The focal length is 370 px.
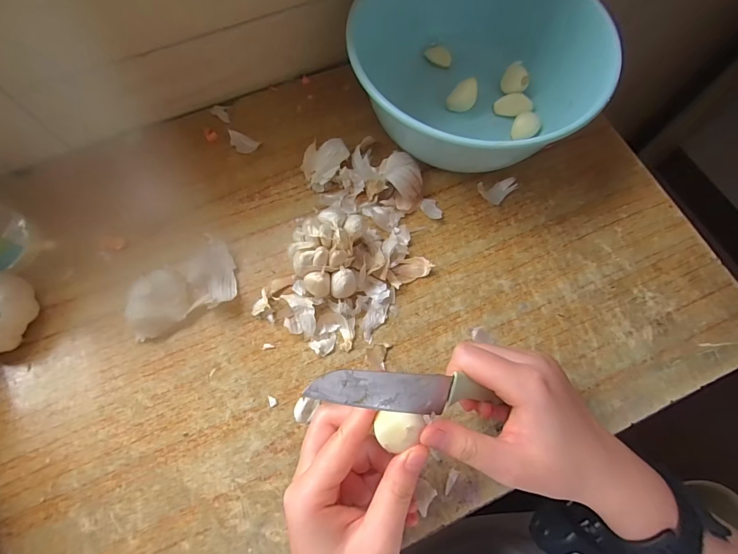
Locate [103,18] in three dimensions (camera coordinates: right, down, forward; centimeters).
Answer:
(-19.6, -19.1, 27.5)

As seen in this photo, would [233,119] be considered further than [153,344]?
Yes

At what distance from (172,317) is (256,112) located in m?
0.195

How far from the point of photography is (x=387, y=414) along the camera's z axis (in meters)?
0.201

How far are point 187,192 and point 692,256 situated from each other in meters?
0.415

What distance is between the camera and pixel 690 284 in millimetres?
289

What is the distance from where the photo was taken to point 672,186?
90.1 centimetres

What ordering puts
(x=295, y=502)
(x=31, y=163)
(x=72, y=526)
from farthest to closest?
(x=31, y=163) → (x=72, y=526) → (x=295, y=502)

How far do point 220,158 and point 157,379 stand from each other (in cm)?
18.8

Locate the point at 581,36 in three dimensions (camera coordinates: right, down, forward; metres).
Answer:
(0.165, -0.186, 0.289)

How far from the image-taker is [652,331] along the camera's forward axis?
28.0 centimetres

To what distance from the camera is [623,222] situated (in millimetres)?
307

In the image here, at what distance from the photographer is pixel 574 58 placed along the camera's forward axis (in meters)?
0.295

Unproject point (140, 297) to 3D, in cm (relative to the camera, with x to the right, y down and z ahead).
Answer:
(-16.4, 1.5, 26.7)

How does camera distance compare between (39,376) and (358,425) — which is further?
(39,376)

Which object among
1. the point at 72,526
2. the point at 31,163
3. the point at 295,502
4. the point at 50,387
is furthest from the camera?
the point at 31,163

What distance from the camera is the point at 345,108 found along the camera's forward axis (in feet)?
1.117

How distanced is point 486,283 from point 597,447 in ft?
0.433

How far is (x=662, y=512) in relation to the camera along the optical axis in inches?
8.34

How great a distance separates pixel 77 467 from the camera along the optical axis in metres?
0.248

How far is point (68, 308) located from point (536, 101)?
0.420 metres

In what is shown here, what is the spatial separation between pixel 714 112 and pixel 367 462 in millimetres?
1007

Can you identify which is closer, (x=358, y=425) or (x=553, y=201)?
(x=358, y=425)
